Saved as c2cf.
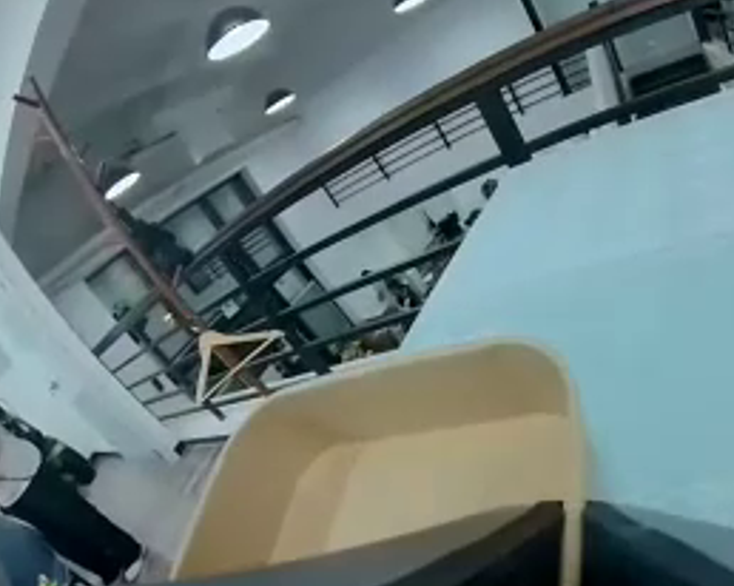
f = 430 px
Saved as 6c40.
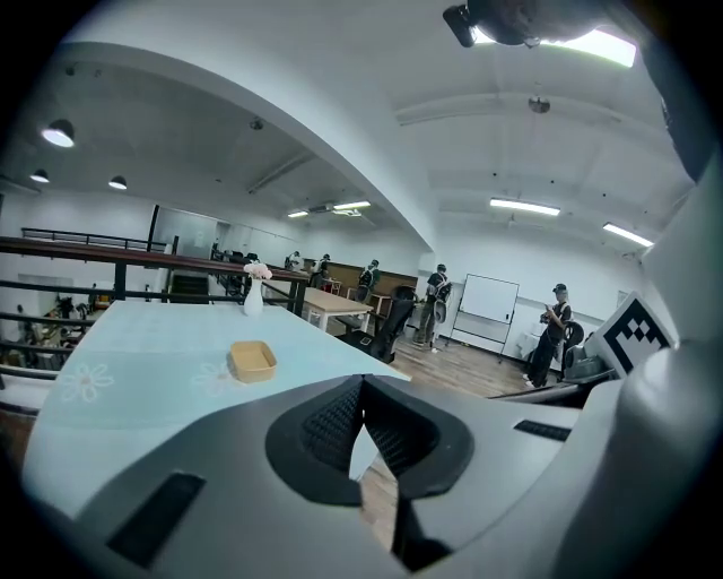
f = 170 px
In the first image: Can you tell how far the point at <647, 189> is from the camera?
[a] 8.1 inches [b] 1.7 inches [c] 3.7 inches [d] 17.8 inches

d

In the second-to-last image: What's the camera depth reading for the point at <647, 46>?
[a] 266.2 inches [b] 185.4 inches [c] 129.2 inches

b

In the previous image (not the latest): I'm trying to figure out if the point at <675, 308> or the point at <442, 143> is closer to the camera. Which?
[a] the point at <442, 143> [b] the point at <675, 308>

b

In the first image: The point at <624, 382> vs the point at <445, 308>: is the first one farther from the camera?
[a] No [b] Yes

a

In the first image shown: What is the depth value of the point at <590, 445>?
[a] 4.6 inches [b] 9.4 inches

b

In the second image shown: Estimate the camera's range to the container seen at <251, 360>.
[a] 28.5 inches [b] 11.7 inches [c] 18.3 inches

c

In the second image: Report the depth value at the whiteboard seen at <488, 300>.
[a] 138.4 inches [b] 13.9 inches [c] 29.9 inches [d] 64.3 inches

a

